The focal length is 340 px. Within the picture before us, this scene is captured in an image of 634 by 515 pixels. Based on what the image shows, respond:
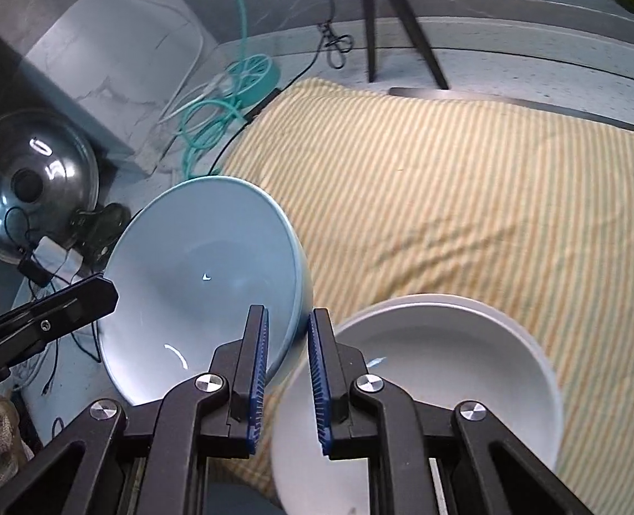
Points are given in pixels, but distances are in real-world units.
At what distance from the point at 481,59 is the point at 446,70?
0.182 feet

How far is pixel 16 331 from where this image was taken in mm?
99

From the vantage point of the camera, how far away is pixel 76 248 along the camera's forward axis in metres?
0.526

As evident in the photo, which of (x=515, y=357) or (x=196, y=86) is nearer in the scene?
(x=515, y=357)

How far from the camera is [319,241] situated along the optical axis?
1.022 ft

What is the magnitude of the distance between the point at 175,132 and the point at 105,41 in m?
0.220

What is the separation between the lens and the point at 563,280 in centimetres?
20.9

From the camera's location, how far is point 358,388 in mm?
78

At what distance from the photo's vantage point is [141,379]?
0.137m

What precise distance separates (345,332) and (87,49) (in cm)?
55.6

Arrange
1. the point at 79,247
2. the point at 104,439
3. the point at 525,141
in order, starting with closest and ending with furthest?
the point at 104,439, the point at 525,141, the point at 79,247

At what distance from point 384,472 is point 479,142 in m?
0.307

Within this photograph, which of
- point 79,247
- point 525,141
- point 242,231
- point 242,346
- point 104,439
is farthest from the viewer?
point 79,247

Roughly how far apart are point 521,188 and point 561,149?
66 millimetres

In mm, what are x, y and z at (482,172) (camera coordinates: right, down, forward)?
(148, -71, 272)

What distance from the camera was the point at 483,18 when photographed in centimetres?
32.5

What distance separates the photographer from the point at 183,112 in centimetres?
56.2

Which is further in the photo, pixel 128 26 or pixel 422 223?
pixel 128 26

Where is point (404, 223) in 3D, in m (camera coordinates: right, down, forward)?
(0.074, -0.028, 0.283)

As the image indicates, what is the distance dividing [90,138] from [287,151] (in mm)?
463

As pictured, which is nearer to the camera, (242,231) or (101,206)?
(242,231)

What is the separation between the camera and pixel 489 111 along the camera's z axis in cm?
29.4

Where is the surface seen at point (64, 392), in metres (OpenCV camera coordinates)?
(-0.408, 0.237, 0.421)
